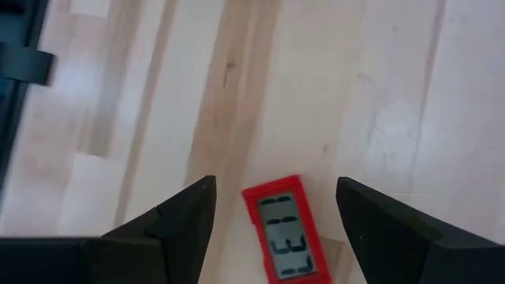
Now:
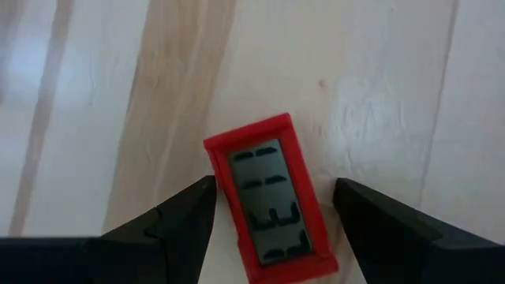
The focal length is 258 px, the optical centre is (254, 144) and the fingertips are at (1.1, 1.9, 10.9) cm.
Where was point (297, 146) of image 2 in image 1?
[304, 197]
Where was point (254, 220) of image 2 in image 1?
[275, 247]
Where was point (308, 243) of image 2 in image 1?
[313, 265]
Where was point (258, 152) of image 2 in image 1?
[277, 199]
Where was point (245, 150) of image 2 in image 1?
[268, 198]
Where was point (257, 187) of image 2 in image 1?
[277, 223]
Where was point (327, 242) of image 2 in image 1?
[326, 265]
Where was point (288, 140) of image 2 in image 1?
[298, 192]
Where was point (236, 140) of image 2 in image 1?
[263, 191]
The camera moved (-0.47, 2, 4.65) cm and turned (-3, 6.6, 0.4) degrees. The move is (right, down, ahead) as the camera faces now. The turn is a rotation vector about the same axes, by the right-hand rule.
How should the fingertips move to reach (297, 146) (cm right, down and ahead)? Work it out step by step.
Match in image 1: (304, 197)
Lens distortion: small
Without the rotation = (304, 197) rotated by (3, -6.6, -0.4) degrees = (274, 182)
Disparity in y = 182 − 146 = 36 px
Pixels from centre = 182 − 144 = 38 px
Depth = (focal length × move down − pixels from centre × move ahead) / disparity = (258 × 2 − 38 × 4.65) / 36 = (516 − 176.7) / 36 = 339.3 / 36 = 9.4 cm
Right of the camera = (x − centre x) × depth / focal length = (297 − 254) × 9.4 / 258 = 1.6 cm
Down from the camera = (y − centre y) × depth / focal length = (146 − 144) × 9.4 / 258 = 0.1 cm
From the fingertips = (right, down, depth) − fingertips = (1.6, 0.1, 9.4) − (1.1, 1.9, 10.9) = (0.5, -1.8, -1.5) cm
Between the fingers? no
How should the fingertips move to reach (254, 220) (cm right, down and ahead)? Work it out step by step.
Match in image 1: (275, 247)
Lens distortion: small
Without the rotation = (275, 247) rotated by (3, -6.6, -0.4) degrees = (246, 231)
Disparity in y = 231 − 220 = 11 px
Pixels from centre = 231 − 144 = 87 px
Depth = (focal length × move down − pixels from centre × move ahead) / disparity = (258 × 2 − 87 × 4.65) / 11 = (516 − 404.55) / 11 = 111.45 / 11 = 10.1 cm
Right of the camera = (x − centre x) × depth / focal length = (254 − 254) × 10.1 / 258 = 0.0 cm
Down from the camera = (y − centre y) × depth / focal length = (220 − 144) × 10.1 / 258 = 3.0 cm
From the fingertips = (right, down, depth) − fingertips = (0.0, 3.0, 10.1) − (1.1, 1.9, 10.9) = (-1.1, 1.1, -0.8) cm
Between the fingers? yes
